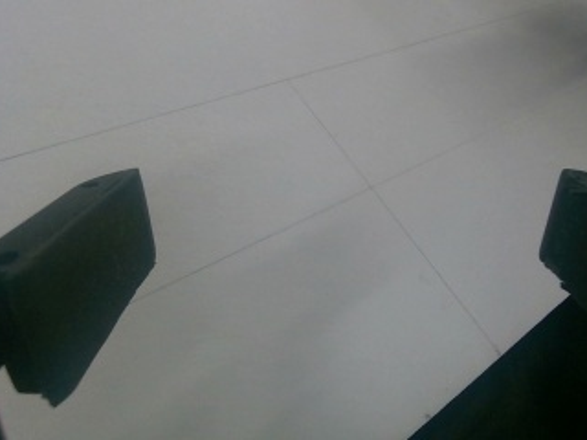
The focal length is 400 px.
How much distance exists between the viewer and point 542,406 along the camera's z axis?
0.176 m

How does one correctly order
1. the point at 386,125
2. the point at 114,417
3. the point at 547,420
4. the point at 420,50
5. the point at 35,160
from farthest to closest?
the point at 420,50
the point at 386,125
the point at 35,160
the point at 547,420
the point at 114,417

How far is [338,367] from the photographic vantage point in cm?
17.3

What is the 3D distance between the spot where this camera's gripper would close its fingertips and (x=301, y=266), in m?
0.091

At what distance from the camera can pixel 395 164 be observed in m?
0.236

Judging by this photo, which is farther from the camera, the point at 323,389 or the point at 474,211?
the point at 474,211

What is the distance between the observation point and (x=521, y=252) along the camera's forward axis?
219 millimetres

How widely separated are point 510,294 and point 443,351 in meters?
0.055

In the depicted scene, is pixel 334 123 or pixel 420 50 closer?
pixel 334 123

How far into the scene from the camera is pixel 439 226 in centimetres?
21.9

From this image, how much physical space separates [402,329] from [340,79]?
0.168 m

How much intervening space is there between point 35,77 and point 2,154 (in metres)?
0.053

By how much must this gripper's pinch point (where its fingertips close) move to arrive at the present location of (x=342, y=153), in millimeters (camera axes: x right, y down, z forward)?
(17, -35, 127)

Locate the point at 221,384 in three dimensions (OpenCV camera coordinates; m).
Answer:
(-0.029, 0.066, 0.162)

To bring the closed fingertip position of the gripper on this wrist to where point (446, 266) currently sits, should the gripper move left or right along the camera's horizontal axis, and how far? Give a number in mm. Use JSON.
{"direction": "right", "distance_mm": 69}

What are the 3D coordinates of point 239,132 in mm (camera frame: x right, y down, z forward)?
(-30, -49, 229)

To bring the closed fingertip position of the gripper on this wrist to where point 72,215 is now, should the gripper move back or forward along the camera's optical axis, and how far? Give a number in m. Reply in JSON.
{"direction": "back", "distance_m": 0.039}

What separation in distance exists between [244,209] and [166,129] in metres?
0.065

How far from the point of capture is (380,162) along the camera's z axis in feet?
0.772

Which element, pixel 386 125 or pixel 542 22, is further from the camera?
pixel 542 22

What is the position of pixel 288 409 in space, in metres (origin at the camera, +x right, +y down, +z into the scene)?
(-0.002, 0.077, 0.161)

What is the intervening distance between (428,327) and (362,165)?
0.319 feet

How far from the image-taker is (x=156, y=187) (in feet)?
0.665

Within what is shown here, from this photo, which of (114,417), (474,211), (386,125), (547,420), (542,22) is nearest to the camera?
(114,417)

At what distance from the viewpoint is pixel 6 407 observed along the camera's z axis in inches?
5.76

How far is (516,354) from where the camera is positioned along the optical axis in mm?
188

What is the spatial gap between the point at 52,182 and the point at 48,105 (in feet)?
0.164
